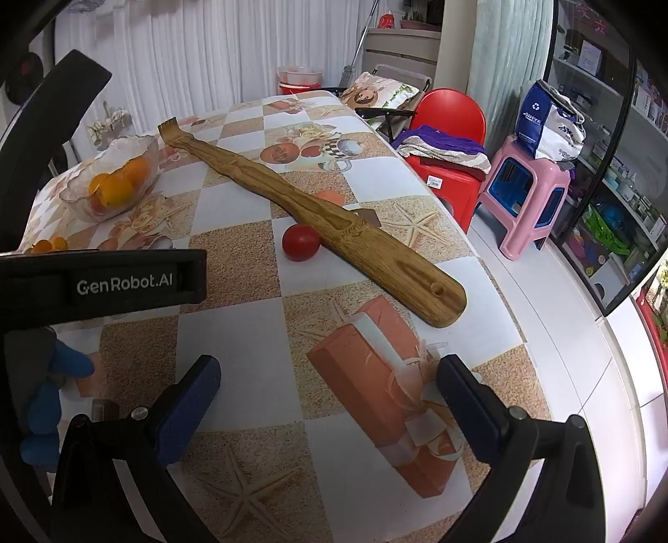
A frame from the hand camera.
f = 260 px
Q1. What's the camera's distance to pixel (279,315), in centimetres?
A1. Maybe 13.0 centimetres.

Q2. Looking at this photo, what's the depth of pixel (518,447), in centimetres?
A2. 4.5 centimetres, roughly.

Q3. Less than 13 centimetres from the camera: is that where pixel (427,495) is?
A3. Yes.

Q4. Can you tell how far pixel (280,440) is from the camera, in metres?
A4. It's 0.094 metres away.

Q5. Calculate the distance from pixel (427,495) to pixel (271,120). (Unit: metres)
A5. 0.417 metres

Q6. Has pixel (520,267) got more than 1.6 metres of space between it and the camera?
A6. No.

